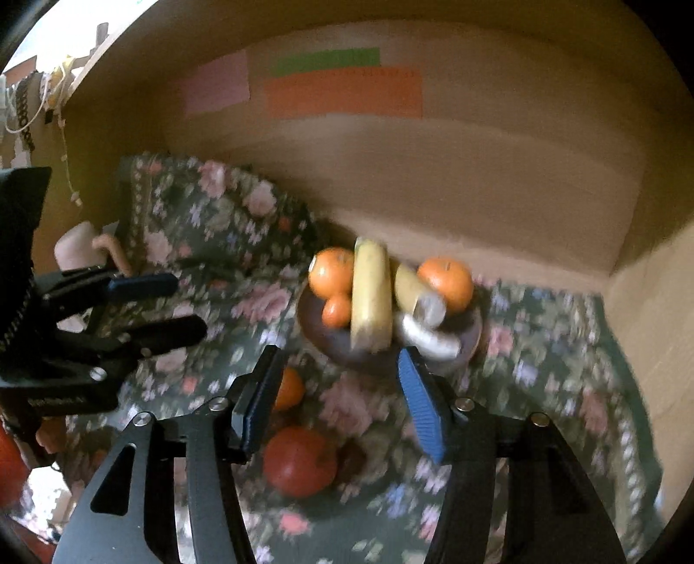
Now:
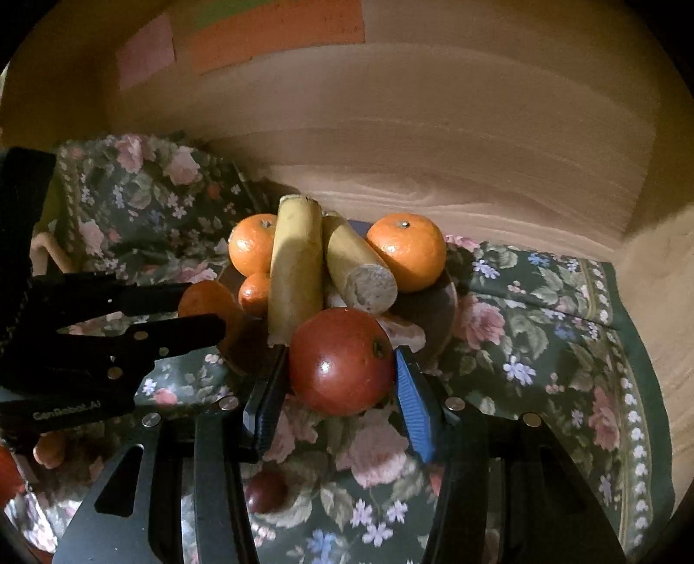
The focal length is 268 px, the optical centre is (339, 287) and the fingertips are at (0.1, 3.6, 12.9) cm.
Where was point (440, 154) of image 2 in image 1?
[473, 210]
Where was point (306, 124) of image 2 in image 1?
[367, 178]
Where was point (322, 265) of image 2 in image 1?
[391, 293]
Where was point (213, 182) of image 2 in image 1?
[285, 217]
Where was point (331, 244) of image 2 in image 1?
[397, 278]
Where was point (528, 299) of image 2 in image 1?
[531, 323]
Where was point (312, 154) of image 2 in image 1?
[369, 203]
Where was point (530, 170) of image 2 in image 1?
[537, 221]
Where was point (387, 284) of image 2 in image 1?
[439, 309]
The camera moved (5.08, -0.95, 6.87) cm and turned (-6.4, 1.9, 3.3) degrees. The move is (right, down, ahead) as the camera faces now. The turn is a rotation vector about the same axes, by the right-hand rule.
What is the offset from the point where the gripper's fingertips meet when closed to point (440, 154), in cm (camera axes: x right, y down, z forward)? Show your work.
Match in image 1: (473, 210)
Lens distortion: too large to triangulate
Depth by eye: about 21.9 cm
Right of the camera: about 9.6 cm
Down from the camera: about -12.6 cm
From the fingertips = (right, down, depth) - fingertips = (9.6, -12.6, 21.9) - (0.1, 3.6, 12.9) = (9.5, -16.2, 9.0) cm
Would closing now pinch that exact spot? no
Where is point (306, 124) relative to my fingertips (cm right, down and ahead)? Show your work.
Match in image 1: (367, 178)
Lens distortion: too large to triangulate
Depth by eye: about 23.8 cm
Right of the camera: about -3.4 cm
Down from the camera: about -16.8 cm
From the fingertips = (right, down, depth) - fingertips = (-3.4, -16.8, 23.8) - (0.1, 3.6, 12.9) = (-3.5, -20.4, 10.9) cm
Would closing now pinch that exact spot? no
